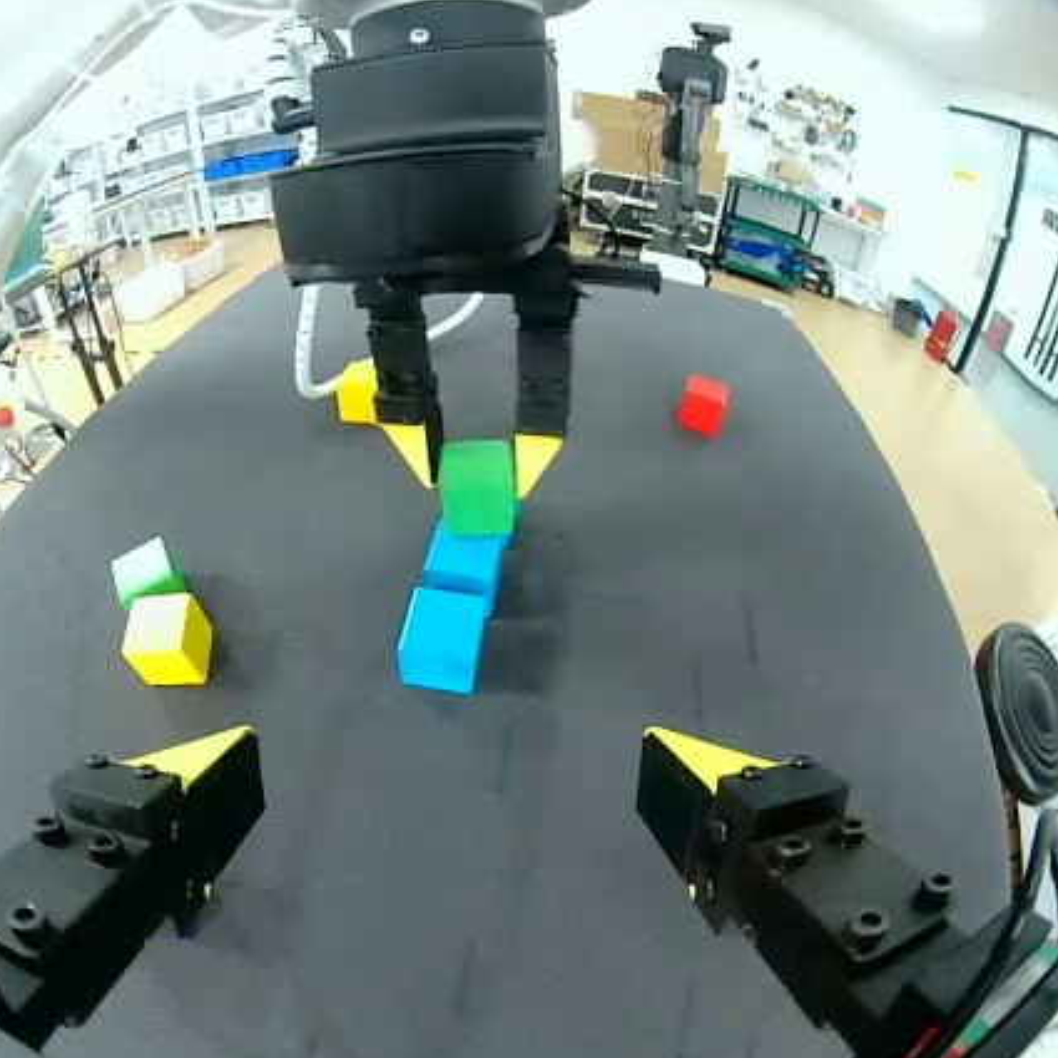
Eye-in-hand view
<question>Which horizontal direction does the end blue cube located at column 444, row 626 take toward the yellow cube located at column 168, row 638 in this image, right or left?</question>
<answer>left</answer>
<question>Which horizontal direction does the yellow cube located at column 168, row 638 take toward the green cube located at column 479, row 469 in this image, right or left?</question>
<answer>right</answer>
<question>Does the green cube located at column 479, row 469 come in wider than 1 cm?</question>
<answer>yep</answer>
